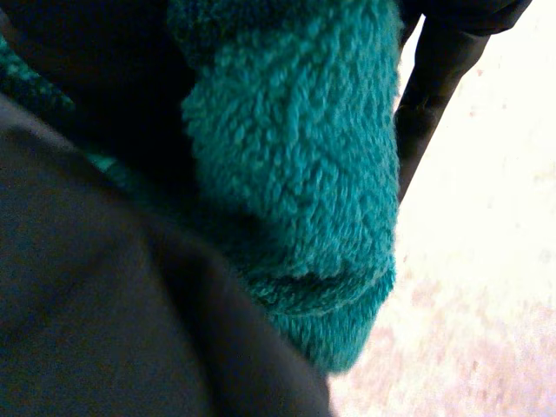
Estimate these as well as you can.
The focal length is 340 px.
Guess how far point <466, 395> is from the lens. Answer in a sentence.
From the viewpoint of this photo, point <466, 395> is 47.3 centimeters away.
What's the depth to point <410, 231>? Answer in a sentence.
Seen from the camera, point <410, 231> lies at a depth of 50.8 centimeters.
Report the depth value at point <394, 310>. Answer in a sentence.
Point <394, 310> has a depth from the camera of 49.1 centimeters.
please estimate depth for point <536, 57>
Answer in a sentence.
The distance from the camera to point <536, 57> is 54.9 centimeters.
